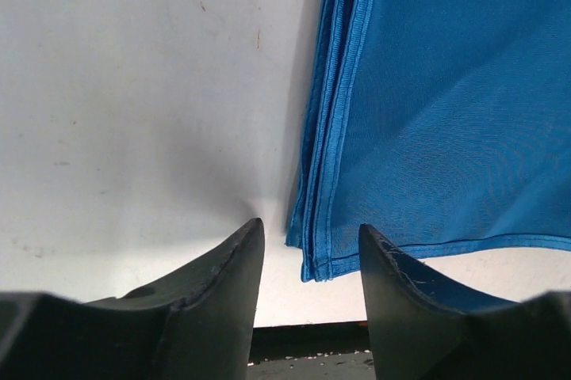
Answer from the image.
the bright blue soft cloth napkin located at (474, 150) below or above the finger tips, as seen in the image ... above
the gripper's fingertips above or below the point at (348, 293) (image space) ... above
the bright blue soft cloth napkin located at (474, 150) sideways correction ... 8.6 cm to the right
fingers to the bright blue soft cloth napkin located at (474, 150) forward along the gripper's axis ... 4.6 cm
